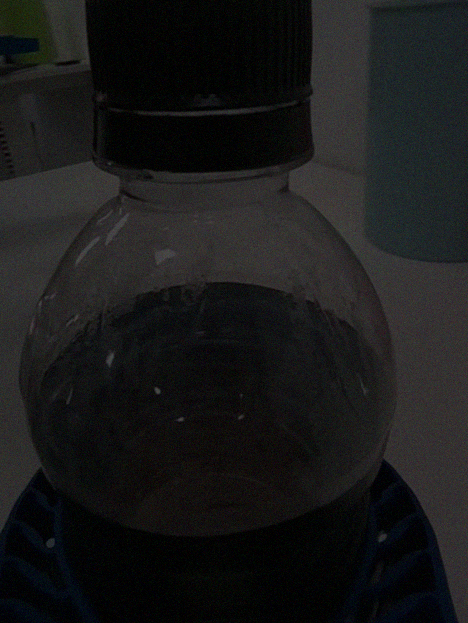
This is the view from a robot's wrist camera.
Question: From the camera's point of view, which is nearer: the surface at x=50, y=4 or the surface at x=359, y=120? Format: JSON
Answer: {"answer": "surface at x=359, y=120"}

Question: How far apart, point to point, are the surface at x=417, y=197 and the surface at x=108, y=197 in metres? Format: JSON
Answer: {"answer_m": 0.448}

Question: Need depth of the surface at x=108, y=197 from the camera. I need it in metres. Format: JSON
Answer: {"answer_m": 0.730}

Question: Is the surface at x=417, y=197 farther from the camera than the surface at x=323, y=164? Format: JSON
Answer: {"answer": false}

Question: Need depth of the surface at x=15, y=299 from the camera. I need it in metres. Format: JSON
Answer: {"answer_m": 0.485}

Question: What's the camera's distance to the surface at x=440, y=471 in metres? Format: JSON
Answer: {"answer_m": 0.281}

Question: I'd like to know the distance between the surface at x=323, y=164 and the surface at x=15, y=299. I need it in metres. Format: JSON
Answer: {"answer_m": 0.516}

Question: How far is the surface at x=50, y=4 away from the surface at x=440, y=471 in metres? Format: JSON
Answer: {"answer_m": 2.011}

